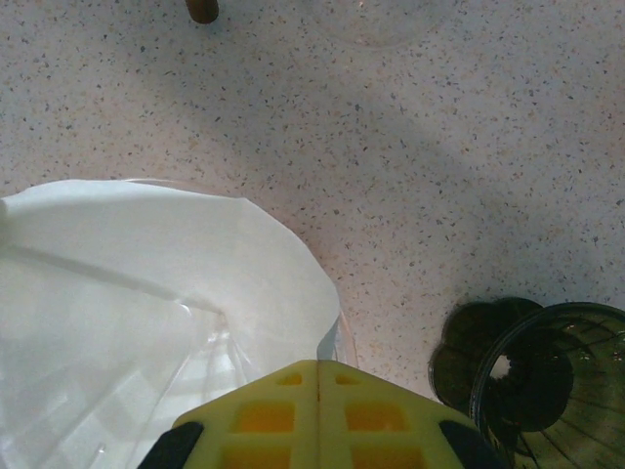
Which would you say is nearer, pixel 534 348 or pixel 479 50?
pixel 534 348

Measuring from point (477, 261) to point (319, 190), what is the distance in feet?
0.390

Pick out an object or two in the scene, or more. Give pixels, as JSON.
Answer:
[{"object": "filter", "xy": [147, 254]}]

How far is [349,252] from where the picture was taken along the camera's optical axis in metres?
0.262

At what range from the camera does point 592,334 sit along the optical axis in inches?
7.74

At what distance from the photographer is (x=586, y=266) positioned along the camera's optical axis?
263 mm

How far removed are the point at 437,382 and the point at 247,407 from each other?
0.216m

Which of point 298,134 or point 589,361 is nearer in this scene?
point 589,361

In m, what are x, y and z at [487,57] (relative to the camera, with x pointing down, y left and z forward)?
(-0.128, -0.123, 0.268)

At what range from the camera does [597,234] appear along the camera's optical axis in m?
0.264

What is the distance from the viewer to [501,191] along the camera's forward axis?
26.5 cm

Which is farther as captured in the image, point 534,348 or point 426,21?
point 426,21

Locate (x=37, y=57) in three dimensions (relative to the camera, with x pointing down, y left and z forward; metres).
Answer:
(-0.127, 0.193, 0.265)

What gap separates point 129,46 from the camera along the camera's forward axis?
266mm

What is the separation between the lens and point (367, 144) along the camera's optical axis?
26.5 centimetres

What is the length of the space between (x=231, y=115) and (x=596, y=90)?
25.8cm

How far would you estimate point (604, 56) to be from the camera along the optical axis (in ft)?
0.884

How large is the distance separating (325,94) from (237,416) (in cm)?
23.9
